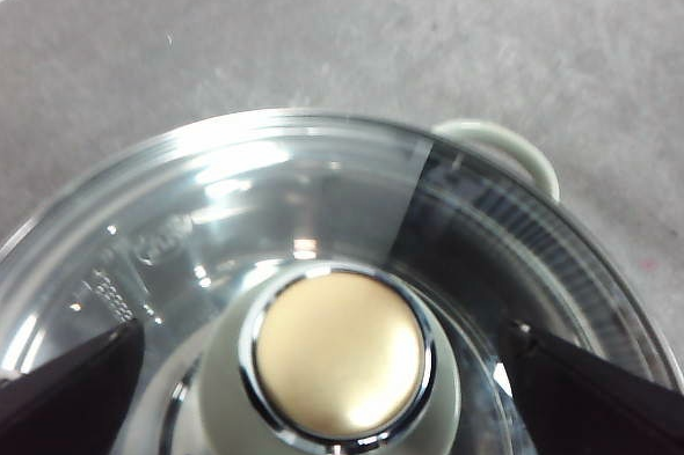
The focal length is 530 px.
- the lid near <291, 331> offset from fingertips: left by 0.007 m, then up by 0.003 m, then back by 0.004 m
